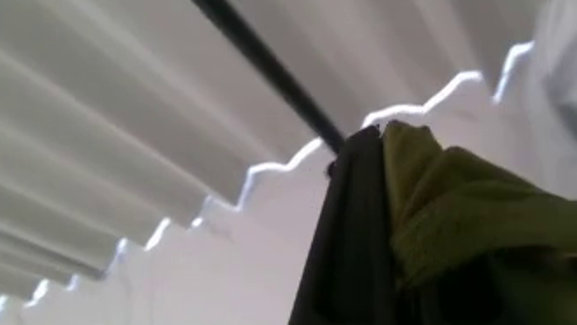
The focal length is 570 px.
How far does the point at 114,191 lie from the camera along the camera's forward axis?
1.573m

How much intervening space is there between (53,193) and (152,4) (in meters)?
0.671

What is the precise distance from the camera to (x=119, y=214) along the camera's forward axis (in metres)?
1.656

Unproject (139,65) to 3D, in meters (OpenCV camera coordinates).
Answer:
(-0.316, -0.207, 1.235)

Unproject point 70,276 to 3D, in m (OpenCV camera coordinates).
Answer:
(-0.689, 0.366, 1.861)

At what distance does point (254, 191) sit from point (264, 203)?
64 mm

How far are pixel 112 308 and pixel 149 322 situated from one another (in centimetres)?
17.1

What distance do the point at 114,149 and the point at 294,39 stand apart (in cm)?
54.4

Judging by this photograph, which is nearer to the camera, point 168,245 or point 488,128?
point 488,128

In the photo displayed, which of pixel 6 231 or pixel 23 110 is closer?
pixel 23 110

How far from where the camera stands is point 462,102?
141.5 centimetres

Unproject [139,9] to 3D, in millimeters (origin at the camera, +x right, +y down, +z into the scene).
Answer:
(-288, -297, 1124)

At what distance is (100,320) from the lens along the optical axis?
1751 mm

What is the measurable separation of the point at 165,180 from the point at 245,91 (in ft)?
1.268

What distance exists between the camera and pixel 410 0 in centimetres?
117.6

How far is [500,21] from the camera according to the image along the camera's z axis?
1.250 m

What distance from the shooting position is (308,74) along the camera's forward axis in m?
1.307

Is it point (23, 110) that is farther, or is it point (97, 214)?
point (97, 214)

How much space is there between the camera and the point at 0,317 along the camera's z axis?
202.1cm

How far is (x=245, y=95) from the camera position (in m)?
1.348

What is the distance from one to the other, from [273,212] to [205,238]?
236 millimetres
